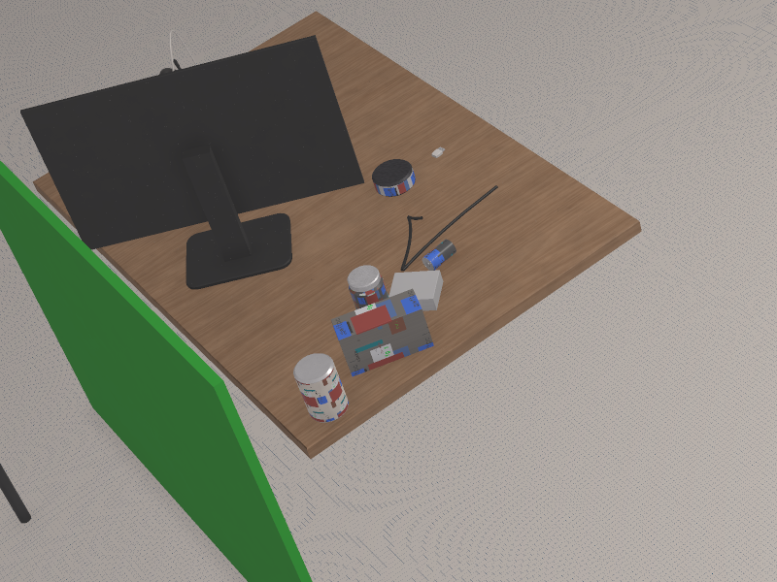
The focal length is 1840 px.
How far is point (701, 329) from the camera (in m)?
4.169
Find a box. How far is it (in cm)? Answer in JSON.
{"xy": [383, 332], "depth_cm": 332.1}
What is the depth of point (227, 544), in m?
3.898
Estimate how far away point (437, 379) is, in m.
4.262
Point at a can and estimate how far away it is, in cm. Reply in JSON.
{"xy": [320, 387], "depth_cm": 323.6}
